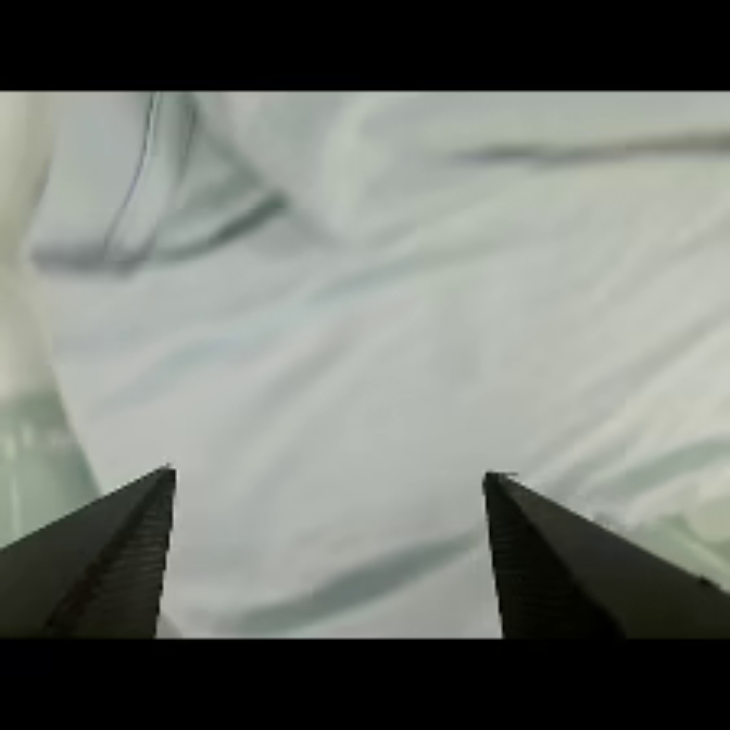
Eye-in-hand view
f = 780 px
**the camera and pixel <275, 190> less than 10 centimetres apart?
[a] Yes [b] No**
[b]

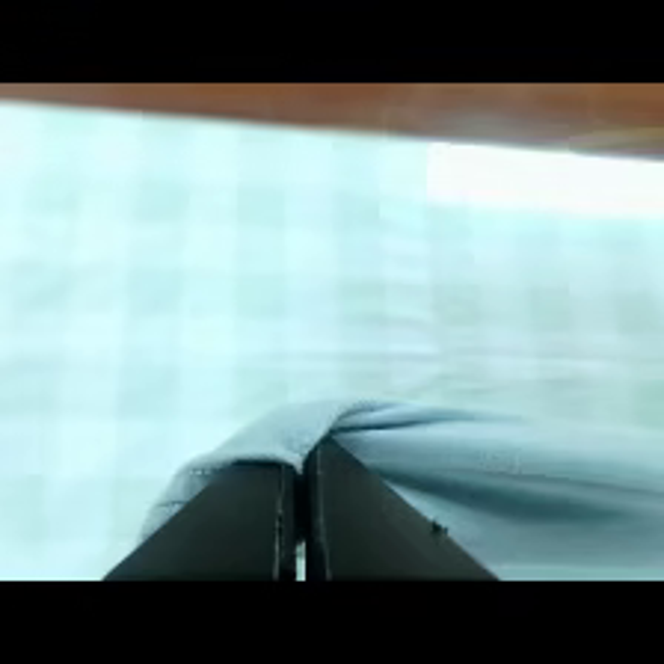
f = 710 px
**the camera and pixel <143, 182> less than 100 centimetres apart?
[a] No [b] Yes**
[b]

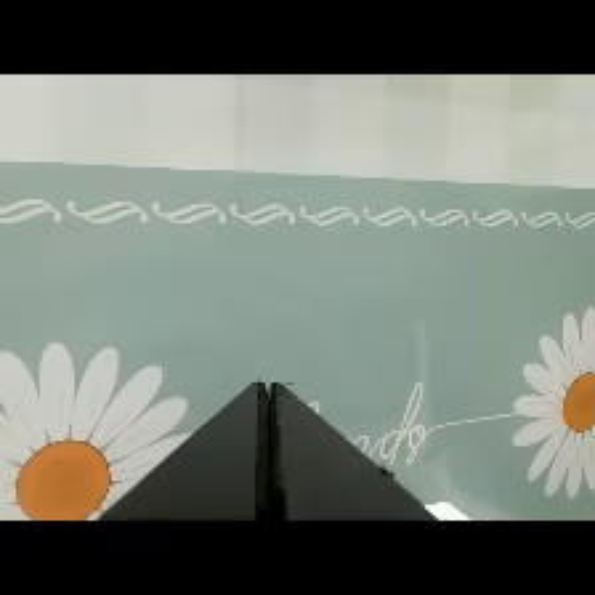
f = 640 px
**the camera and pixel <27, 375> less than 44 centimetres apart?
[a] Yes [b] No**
[a]

